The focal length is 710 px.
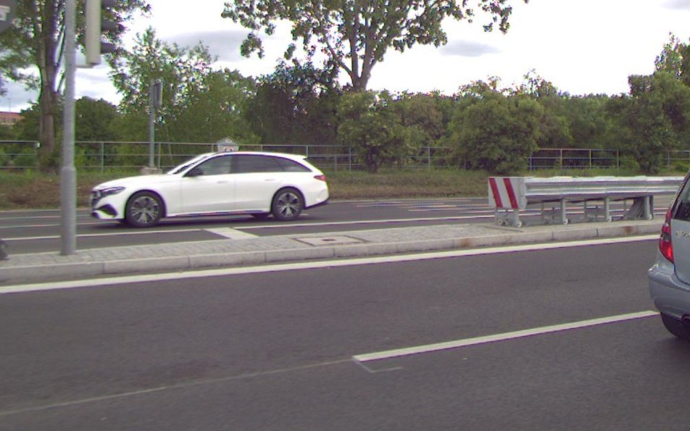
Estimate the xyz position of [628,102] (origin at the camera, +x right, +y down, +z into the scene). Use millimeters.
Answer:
(15982, -6057, 38608)

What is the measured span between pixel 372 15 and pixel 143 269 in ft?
74.3

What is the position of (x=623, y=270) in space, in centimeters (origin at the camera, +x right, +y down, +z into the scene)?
(178, 34, 447)

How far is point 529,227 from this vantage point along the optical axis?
10.8m

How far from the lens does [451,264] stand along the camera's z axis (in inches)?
327

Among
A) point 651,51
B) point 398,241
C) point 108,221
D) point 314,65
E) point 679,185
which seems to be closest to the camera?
point 679,185

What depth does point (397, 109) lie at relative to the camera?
3017 cm

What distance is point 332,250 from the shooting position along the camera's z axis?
928 centimetres

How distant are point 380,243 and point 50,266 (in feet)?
12.9

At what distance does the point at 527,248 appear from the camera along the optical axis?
9.62m

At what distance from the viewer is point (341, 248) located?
30.7ft

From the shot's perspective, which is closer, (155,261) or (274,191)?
(155,261)

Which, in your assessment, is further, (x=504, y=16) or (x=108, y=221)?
(x=504, y=16)

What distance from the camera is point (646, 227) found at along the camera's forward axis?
4340 mm

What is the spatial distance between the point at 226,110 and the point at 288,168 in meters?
23.9

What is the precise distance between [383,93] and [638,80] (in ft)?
51.9

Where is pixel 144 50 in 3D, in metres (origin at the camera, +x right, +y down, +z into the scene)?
(-9.72, -7.79, 35.25)

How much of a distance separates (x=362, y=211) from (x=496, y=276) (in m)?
9.19

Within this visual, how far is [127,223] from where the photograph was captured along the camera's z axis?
46.3ft

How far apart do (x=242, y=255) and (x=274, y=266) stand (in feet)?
2.06

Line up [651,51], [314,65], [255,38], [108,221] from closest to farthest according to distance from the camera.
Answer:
[108,221] → [255,38] → [314,65] → [651,51]

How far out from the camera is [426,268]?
815 cm

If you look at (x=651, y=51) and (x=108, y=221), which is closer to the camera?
(x=108, y=221)
